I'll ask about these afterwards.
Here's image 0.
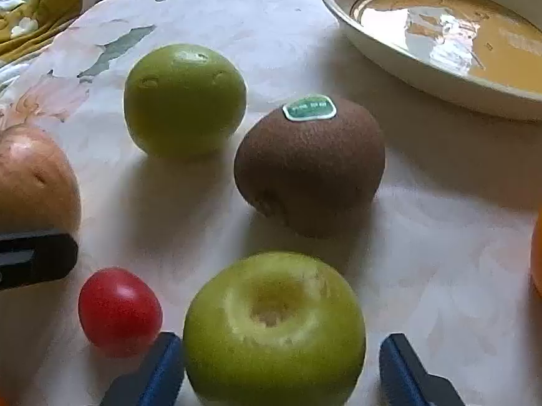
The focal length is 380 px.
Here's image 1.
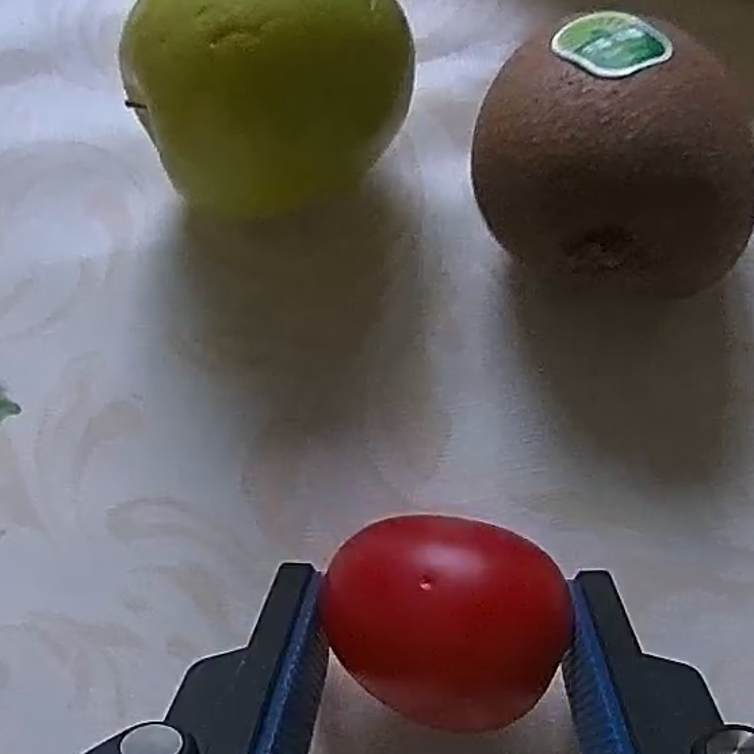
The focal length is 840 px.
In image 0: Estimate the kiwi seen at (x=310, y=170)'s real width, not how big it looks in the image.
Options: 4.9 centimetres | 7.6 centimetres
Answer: 4.9 centimetres
